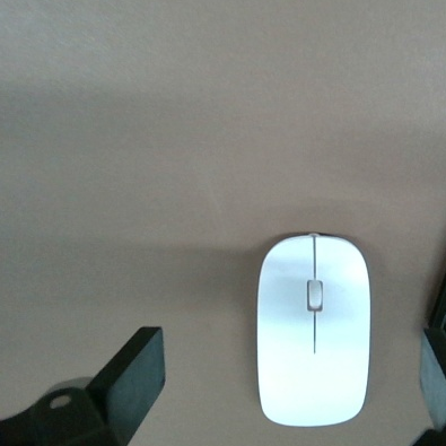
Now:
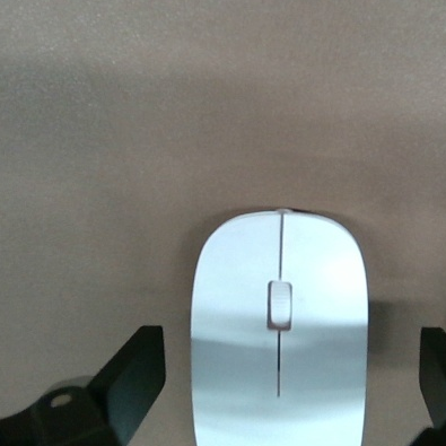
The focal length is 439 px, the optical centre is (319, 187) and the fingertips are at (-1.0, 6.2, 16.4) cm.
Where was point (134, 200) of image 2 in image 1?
[214, 229]
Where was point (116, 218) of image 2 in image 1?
[201, 241]
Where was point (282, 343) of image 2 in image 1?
[316, 319]
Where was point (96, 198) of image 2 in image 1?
[187, 227]
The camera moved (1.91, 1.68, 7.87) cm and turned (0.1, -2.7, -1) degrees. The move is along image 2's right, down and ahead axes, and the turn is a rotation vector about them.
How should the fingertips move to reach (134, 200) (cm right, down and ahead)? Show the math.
Same point in image 1: (214, 229)
Lens distortion: small
Without the rotation = (214, 229) rotated by (-0.1, 2.7, 1) degrees = (235, 228)
Disparity in x = 235 − 134 = 101 px
Pixels from centre = 235 − 319 = -84 px
Depth = (focal length × move right − pixels from centre × move ahead) ÷ disparity = (439 × 1.91 − (-84) × 7.87) ÷ 101 = (838.49 − (-661.08)) ÷ 101 = 1499.57 ÷ 101 = 14.8 cm
Right of the camera = (x − centre x) × depth ÷ focal length = (134 − 319) × 14.8 ÷ 439 = -6.2 cm
Down from the camera = (y − centre y) × depth ÷ focal length = (200 − 187) × 14.8 ÷ 439 = 0.4 cm
From the fingertips = (right, down, depth) − fingertips = (-6.2, 0.4, 14.8) − (-1.0, 6.2, 16.4) = (-5.2, -5.8, -1.6) cm
Between the fingers? no
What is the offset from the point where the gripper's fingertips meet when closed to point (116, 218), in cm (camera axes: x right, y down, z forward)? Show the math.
Same point in image 1: (201, 241)
Lens distortion: small
Without the rotation = (201, 241) rotated by (-0.1, 2.7, 1) degrees = (222, 239)
Disparity in x = 222 − 116 = 106 px
Pixels from centre = 222 − 319 = -97 px
Depth = (focal length × move right − pixels from centre × move ahead) ÷ disparity = (439 × 1.91 − (-97) × 7.87) ÷ 106 = (838.49 − (-763.39)) ÷ 106 = 1601.88 ÷ 106 = 15.1 cm
Right of the camera = (x − centre x) × depth ÷ focal length = (116 − 319) × 15.1 ÷ 439 = -7.0 cm
Down from the camera = (y − centre y) × depth ÷ focal length = (218 − 187) × 15.1 ÷ 439 = 1.1 cm
From the fingertips = (right, down, depth) − fingertips = (-7.0, 1.1, 15.1) − (-1.0, 6.2, 16.4) = (-6.0, -5.1, -1.3) cm
Between the fingers? no
